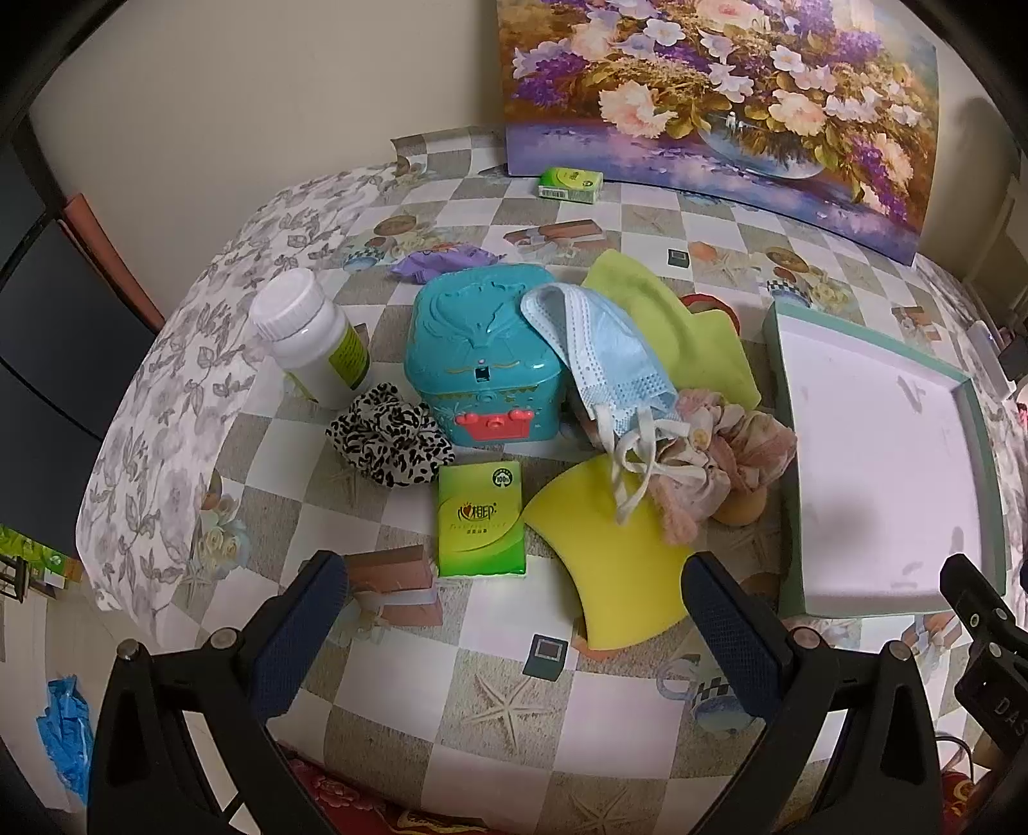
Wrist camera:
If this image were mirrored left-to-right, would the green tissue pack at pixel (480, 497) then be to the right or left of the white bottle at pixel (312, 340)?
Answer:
Left.
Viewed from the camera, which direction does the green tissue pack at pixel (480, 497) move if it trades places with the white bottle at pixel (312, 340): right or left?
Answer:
Left.
